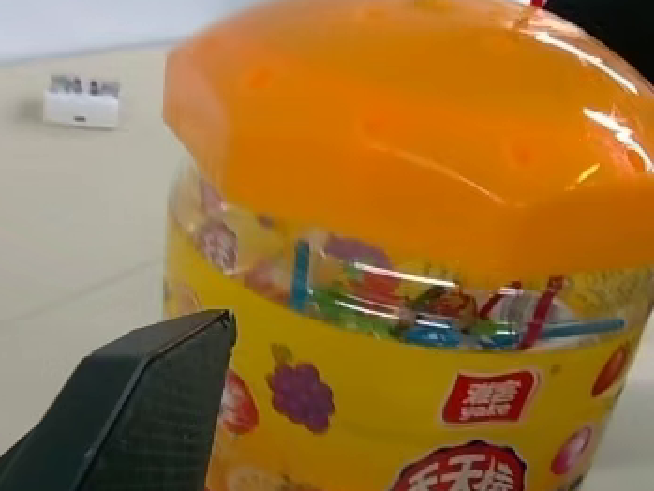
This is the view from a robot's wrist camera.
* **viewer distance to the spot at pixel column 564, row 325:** 130 mm
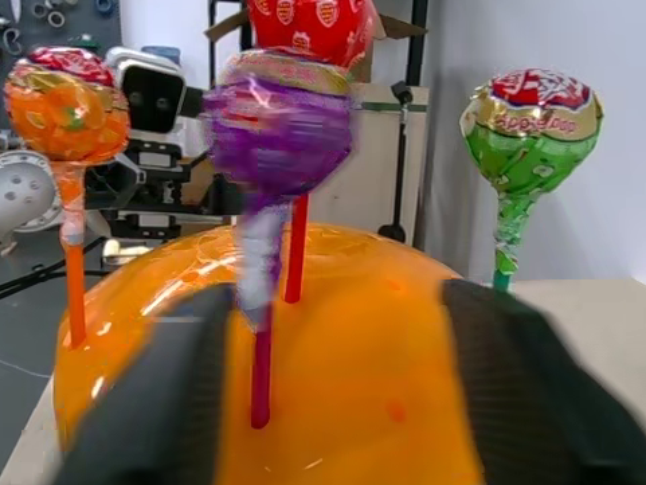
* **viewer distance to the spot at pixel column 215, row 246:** 200 mm
